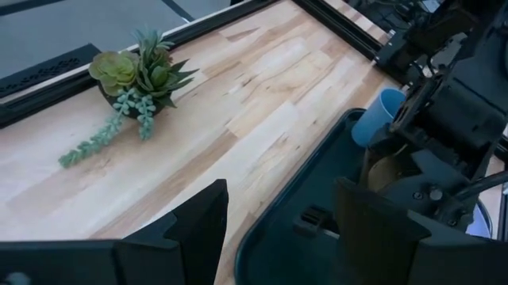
### Right or left: which direction should I push the cup to widen its gap from the photo's centre line?
right

### From the camera's view, is it false that the cup is to the left of the gripper?
yes

